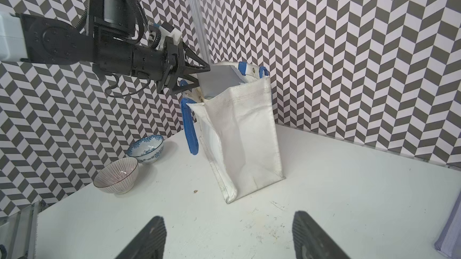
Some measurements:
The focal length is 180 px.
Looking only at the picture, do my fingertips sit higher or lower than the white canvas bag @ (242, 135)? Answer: lower
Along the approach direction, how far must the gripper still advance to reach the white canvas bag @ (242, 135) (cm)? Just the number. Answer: 25.1
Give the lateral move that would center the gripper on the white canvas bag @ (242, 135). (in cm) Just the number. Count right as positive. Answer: +4.7
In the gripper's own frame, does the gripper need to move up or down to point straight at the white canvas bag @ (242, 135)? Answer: down
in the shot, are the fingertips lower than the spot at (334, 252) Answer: no
